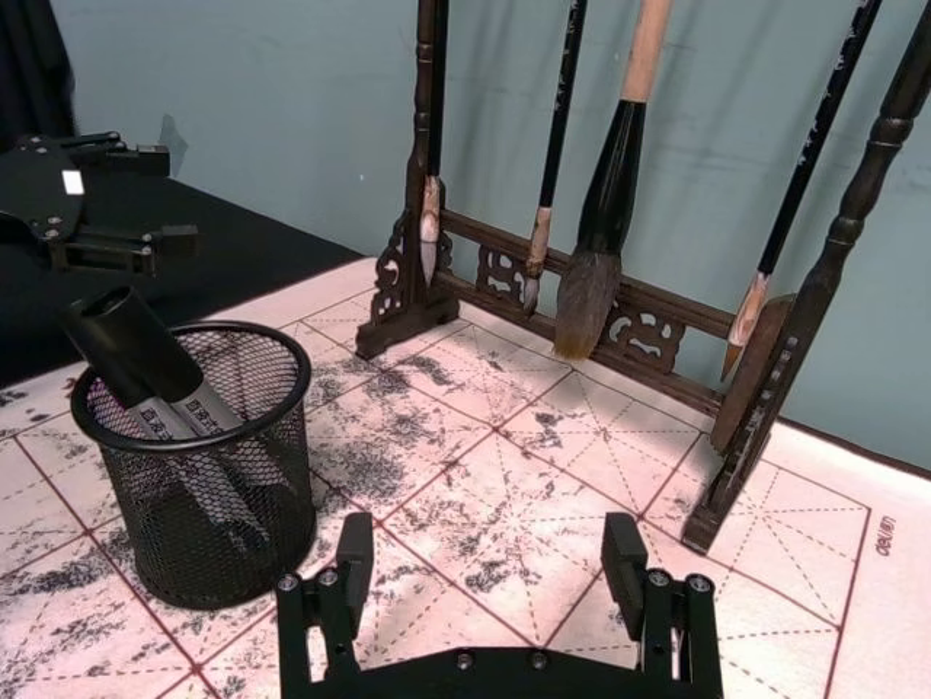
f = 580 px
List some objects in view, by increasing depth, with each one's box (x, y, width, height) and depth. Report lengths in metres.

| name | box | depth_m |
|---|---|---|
| black mesh pen holder | [71, 322, 245, 288] | 0.223 |
| calligraphy brush | [720, 0, 162, 382] | 0.272 |
| calligraphy brush | [553, 0, 119, 360] | 0.303 |
| dark wooden brush stand | [356, 0, 575, 553] | 0.321 |
| calligraphy brush | [420, 0, 28, 287] | 0.375 |
| black cloth | [0, 175, 361, 211] | 0.561 |

